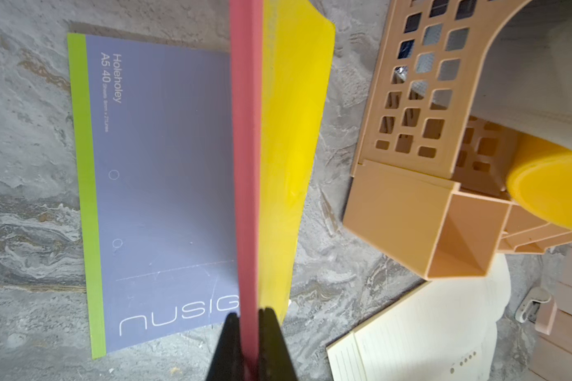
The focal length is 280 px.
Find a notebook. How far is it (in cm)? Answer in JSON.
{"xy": [148, 92], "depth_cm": 19.1}
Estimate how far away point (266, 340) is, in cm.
7.7
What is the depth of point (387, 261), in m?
0.32
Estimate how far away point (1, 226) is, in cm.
17.3
